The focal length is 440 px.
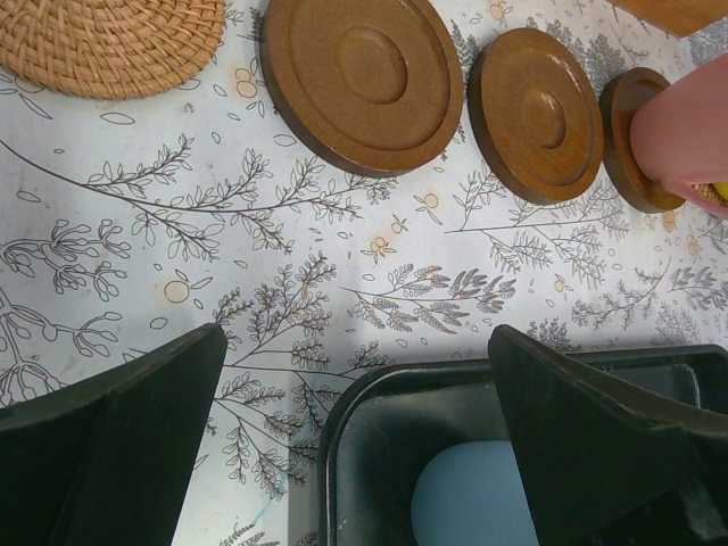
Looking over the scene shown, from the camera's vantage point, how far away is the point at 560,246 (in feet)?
0.923

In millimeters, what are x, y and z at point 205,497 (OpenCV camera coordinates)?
(-63, 85, 170)

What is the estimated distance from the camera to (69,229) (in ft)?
0.515

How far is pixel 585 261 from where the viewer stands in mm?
292

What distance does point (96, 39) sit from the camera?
0.527 ft

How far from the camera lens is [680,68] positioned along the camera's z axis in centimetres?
37.7

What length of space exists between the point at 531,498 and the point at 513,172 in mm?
184

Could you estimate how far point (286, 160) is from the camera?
19.9 centimetres

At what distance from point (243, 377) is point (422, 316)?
0.306ft

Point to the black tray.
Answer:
[341, 438]

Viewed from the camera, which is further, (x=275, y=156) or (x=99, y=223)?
(x=275, y=156)

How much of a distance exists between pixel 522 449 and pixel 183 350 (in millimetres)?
96

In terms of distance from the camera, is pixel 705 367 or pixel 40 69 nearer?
pixel 40 69

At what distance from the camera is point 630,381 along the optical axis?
301mm

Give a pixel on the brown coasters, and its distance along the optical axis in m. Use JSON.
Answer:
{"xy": [363, 74], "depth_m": 0.216}

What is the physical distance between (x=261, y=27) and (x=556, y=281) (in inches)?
8.56

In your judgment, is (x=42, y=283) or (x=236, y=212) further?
(x=236, y=212)

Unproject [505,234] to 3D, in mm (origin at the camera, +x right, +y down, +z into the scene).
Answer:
(82, -26, 259)

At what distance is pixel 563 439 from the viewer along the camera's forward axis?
0.319 feet
